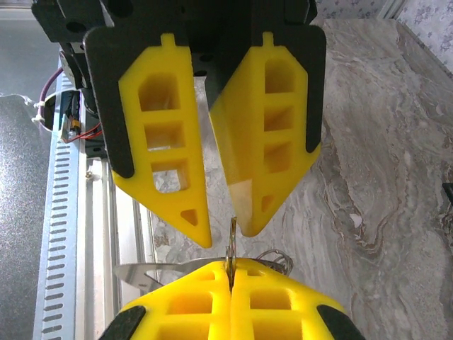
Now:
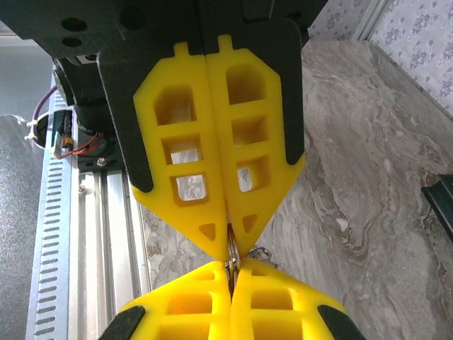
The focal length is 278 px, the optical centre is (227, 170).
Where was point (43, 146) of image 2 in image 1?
[50, 129]
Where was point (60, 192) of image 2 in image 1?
[67, 177]
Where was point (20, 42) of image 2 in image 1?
[28, 16]
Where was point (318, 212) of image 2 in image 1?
[331, 206]
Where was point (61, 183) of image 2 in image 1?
[69, 168]
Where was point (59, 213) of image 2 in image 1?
[66, 199]
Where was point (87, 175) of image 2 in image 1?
[94, 160]
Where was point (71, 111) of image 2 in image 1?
[78, 92]
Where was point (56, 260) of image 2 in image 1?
[64, 247]
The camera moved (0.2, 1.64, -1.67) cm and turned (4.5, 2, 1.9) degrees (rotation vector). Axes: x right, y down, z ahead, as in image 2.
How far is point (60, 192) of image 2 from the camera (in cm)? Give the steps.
In image 1: (67, 177)
Lens distortion: small
Corrected for the turn = (67, 177) rotated by (-4.5, -2, -1.9) degrees = (54, 205)
Disparity in y = 205 − 192 = 13 px
Pixels from centre = 205 − 170 = 35 px
Depth = (focal length × move down − pixels from centre × move ahead) / disparity = (278 × 1.64 − 35 × (-1.67)) / 13 = (455.92 − (-58.45)) / 13 = 514.37 / 13 = 39.6 cm
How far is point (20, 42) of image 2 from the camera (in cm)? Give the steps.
In image 1: (28, 16)
Lens distortion: small
Corrected for the turn = (28, 16) rotated by (-4.5, -2, -1.9) degrees = (16, 47)
Disparity in y = 47 − 42 = 5 px, too small to triangulate
Depth by eye ≈ 57.2 cm
